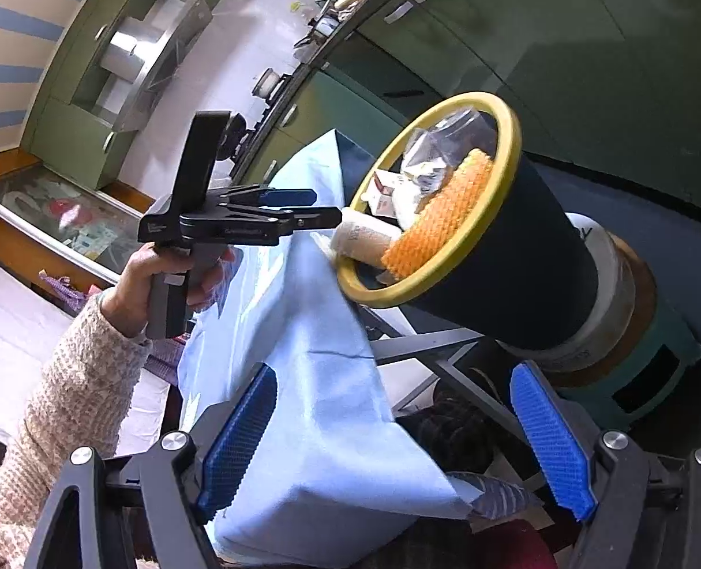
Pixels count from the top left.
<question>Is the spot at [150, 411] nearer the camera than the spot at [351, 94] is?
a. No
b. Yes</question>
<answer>b</answer>
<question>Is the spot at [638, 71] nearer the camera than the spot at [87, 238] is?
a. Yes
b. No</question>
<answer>a</answer>
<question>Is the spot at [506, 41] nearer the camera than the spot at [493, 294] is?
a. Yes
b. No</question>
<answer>b</answer>
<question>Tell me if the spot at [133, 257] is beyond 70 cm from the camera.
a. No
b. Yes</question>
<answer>a</answer>
